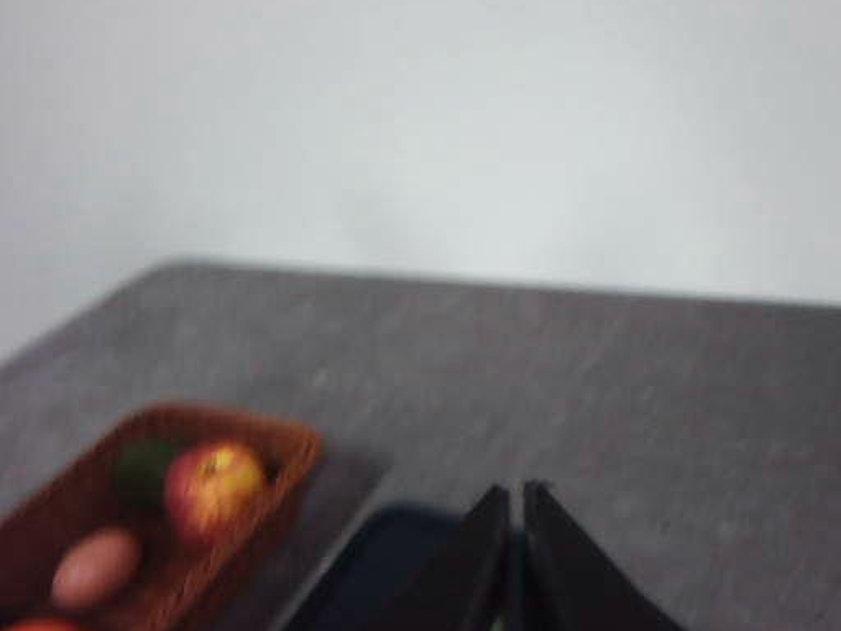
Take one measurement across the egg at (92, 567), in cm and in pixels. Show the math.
Real size ≈ 4.1 cm
Edge pixels: (77, 544), (111, 595)
Size in pixels = sqrt((111 - 77)^2 + (595 - 544)^2) = 61 px
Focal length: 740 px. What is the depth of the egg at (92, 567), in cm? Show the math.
Depth = focal length * real size / size in pixels = 740 * 4.1 / 61 = 49.7 cm
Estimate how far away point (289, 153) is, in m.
0.844
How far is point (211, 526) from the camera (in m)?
0.494
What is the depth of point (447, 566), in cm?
9.5
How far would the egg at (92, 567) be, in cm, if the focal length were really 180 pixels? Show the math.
Depth = focal length * real size / size in pixels = 180 * 4.1 / 61 = 12.1 cm
